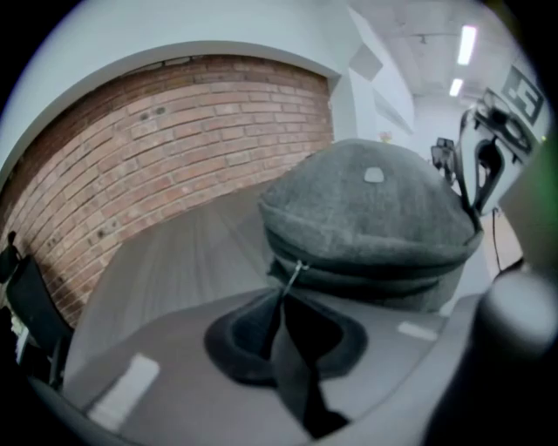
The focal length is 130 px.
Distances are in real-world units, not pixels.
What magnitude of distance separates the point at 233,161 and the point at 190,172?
192mm

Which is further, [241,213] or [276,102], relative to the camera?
[276,102]

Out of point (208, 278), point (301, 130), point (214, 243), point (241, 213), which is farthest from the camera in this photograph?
point (301, 130)

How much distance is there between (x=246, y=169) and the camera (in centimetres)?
59.4

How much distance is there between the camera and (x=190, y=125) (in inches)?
15.41

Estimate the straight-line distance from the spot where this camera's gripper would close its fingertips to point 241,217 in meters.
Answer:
0.253

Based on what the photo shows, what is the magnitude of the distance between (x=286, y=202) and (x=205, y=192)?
51.2 cm

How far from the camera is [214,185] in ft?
1.768

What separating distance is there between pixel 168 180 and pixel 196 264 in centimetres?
44.9

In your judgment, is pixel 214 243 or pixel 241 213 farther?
pixel 241 213

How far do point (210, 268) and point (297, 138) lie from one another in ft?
2.601

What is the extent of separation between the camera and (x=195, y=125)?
40.3 centimetres

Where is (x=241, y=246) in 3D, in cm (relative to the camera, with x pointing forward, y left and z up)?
(22.5, 6.6, -4.0)

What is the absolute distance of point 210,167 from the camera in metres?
0.502

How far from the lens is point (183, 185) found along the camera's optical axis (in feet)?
1.515

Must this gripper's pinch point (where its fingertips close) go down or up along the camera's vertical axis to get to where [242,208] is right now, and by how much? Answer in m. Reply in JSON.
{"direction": "up", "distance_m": 0.099}

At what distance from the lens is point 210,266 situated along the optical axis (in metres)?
0.190

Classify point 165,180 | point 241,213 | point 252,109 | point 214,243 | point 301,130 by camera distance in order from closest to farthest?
1. point 214,243
2. point 241,213
3. point 165,180
4. point 252,109
5. point 301,130

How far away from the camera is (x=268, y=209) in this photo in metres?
0.152

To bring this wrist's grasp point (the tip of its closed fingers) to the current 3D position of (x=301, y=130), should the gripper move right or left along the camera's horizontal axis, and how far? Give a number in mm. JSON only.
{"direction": "right", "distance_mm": 122}

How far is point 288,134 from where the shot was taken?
648mm

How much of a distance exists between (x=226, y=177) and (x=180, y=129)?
285 mm

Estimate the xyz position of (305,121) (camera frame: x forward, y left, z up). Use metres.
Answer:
(0.674, -0.160, 0.627)

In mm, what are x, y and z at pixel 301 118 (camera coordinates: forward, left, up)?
(650, -129, 631)

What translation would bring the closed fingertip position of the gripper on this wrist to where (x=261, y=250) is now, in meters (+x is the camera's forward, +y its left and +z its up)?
(0.096, 0.037, 0.010)

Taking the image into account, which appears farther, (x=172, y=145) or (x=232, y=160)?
(x=232, y=160)

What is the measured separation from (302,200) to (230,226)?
0.686 feet
